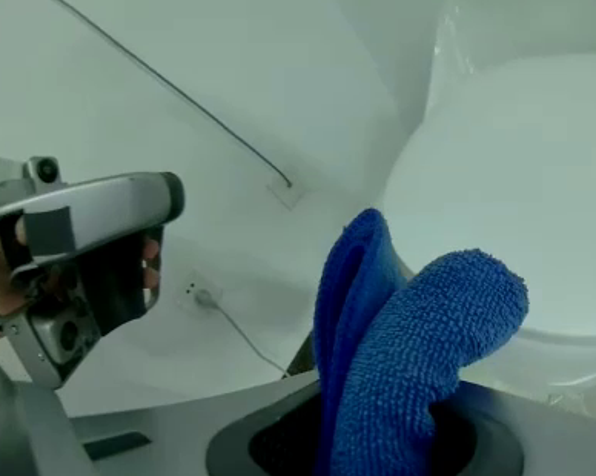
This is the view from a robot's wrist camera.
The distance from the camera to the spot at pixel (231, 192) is 0.572m.
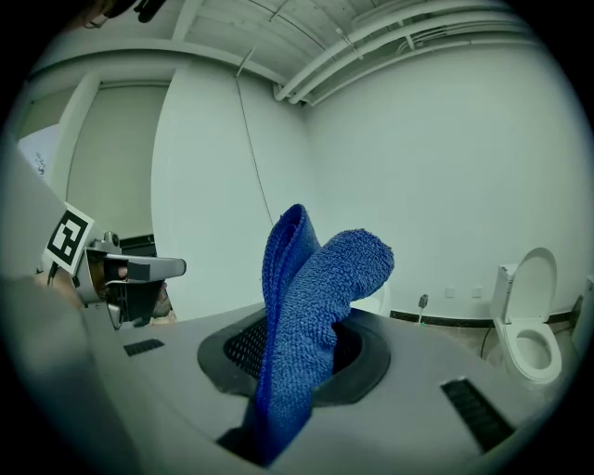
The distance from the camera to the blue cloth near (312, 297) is 0.066m.
